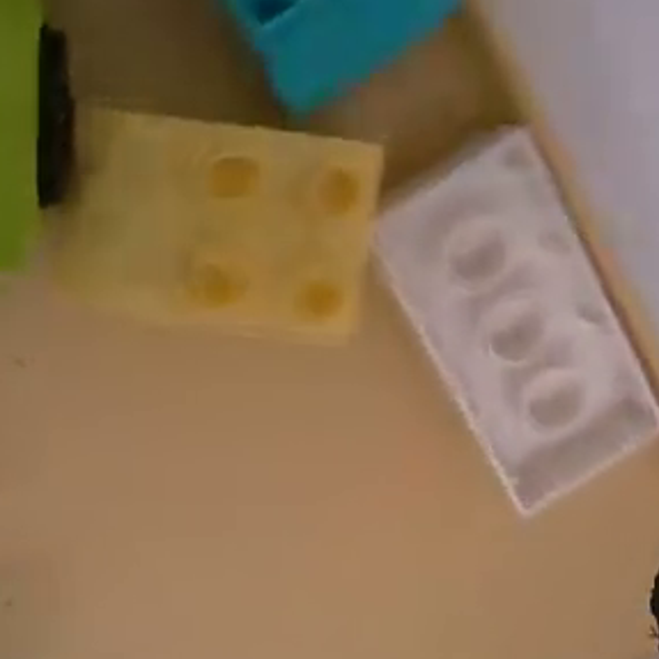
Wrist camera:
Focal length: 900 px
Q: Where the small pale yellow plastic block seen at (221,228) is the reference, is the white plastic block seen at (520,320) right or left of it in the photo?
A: right
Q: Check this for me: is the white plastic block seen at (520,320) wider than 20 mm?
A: Yes
